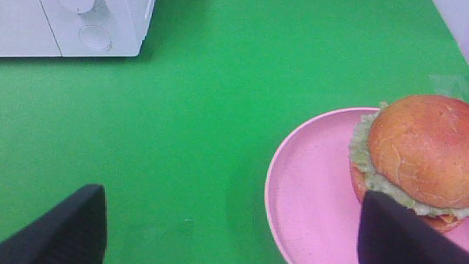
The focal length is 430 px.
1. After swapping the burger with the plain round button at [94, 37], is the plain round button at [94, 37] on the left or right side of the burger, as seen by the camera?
right
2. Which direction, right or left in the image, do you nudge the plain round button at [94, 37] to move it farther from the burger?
left
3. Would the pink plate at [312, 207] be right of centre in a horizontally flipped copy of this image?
no
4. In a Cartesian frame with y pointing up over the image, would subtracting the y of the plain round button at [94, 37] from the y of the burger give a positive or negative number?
negative
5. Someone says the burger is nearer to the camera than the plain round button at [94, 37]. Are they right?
yes
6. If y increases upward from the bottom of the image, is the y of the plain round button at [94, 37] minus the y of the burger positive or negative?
positive
